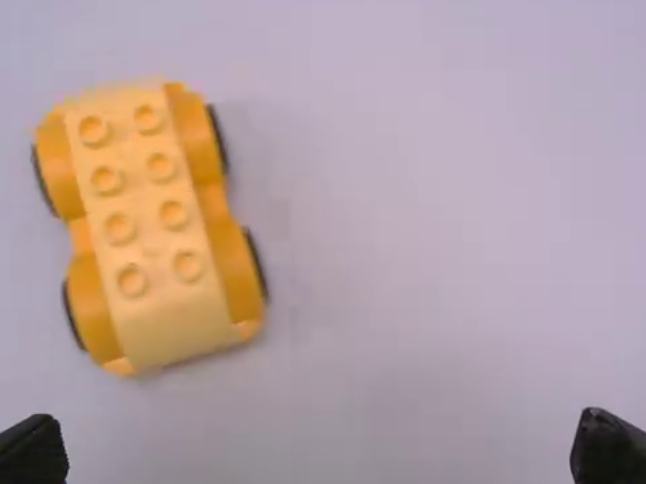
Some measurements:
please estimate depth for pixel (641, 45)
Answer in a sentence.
Pixel (641, 45) sits 25.2 centimetres from the camera.
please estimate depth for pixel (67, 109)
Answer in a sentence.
Pixel (67, 109) sits 15.9 centimetres from the camera.
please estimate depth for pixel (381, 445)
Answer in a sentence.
Pixel (381, 445) sits 18.6 centimetres from the camera.
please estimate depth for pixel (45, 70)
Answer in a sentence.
Pixel (45, 70) sits 20.2 centimetres from the camera.
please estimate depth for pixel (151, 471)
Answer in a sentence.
Pixel (151, 471) sits 17.2 centimetres from the camera.
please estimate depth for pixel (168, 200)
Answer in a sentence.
Pixel (168, 200) sits 15.4 centimetres from the camera.
